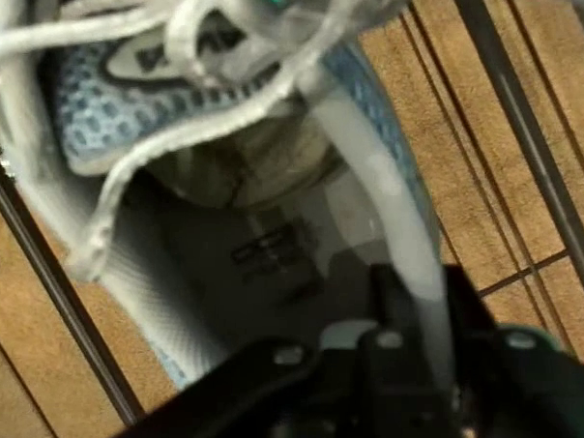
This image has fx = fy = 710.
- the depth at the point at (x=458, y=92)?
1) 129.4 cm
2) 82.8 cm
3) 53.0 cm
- 3
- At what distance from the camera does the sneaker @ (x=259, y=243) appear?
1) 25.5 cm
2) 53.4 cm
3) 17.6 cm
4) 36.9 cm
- 3
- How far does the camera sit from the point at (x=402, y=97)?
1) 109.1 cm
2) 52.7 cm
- 2
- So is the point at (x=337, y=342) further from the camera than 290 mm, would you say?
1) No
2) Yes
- 1
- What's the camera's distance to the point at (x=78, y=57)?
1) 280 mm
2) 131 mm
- 2
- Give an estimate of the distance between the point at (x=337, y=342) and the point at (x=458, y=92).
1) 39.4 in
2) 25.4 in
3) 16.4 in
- 3
